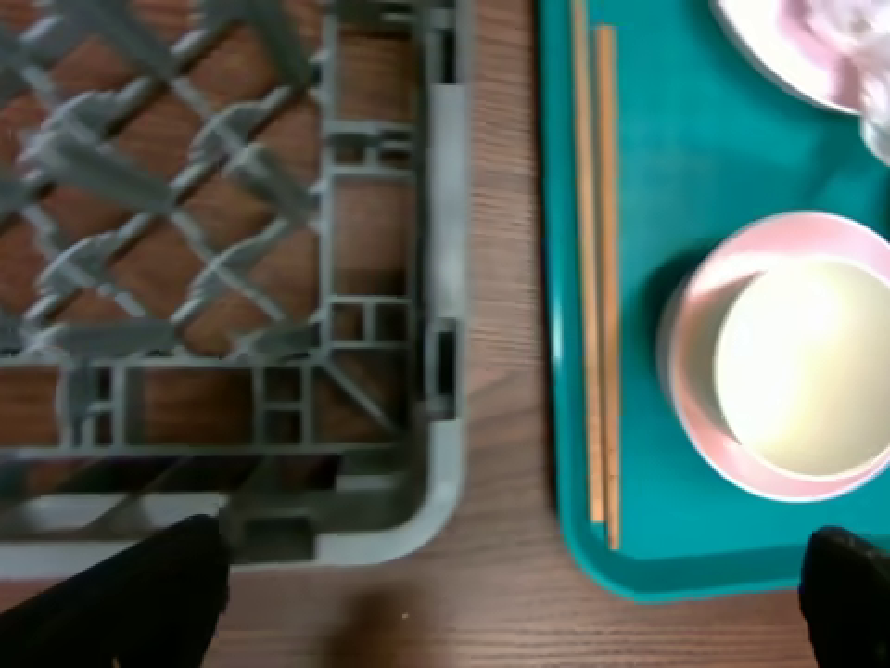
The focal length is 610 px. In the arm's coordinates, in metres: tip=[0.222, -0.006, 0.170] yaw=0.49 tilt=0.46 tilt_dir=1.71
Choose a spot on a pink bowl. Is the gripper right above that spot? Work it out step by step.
Pink bowl: at (798, 234)
Where the gripper would land: (467, 447)
Gap right in the picture ≈ 0.135 m
Gap up in the picture ≈ 0.072 m
Picture right, in the arm's axes = (cos(yaw), sin(yaw)) = (cos(0.49), sin(0.49)) = (0.882, 0.471)
Picture up, in the arm's axes = (-sin(yaw), cos(yaw)) = (-0.471, 0.882)
Move = gap right * picture right + gap up * picture up = 0.135 * (0.882, 0.471) + 0.072 * (-0.471, 0.882) = (0.085, 0.127) m
New position = tip + move = (0.222, -0.006) + (0.085, 0.127) = (0.307, 0.121) m
Length of the move = sqrt(0.085^2 + 0.127^2) = 0.153 m
Lined up (within 0.02 m)? 0.153 >= 0.02, so no
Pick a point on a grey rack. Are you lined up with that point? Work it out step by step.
Grey rack: at (323, 501)
Where the gripper would land: (467, 447)
Gap right in the picture ≈ -0.044 m
Gap up in the picture ≈ -0.023 m
Picture right, in the arm's axes = (cos(yaw), sin(yaw)) = (cos(0.49), sin(0.49)) = (0.882, 0.471)
Picture up, in the arm's axes = (-sin(yaw), cos(yaw)) = (-0.471, 0.882)
Move = gap right * picture right + gap up * picture up = -0.044 * (0.882, 0.471) + (-0.023) * (-0.471, 0.882) = (-0.028, -0.041) m
New position = tip + move = (0.222, -0.006) + (-0.028, -0.041) = (0.194, -0.047) m
Length of the move = sqrt((-0.028)^2 + (-0.041)^2) = 0.050 m
Lined up (within 0.02 m)? 0.050 >= 0.02, so no
